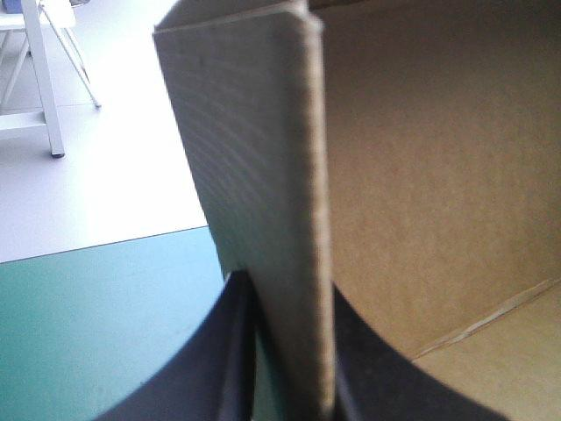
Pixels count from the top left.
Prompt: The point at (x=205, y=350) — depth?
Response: Its depth is about 3.1 in.

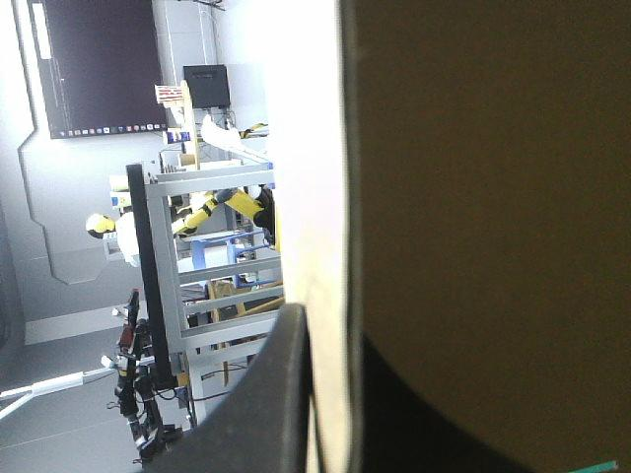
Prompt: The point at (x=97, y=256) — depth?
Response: Its depth is about 157.2 in.

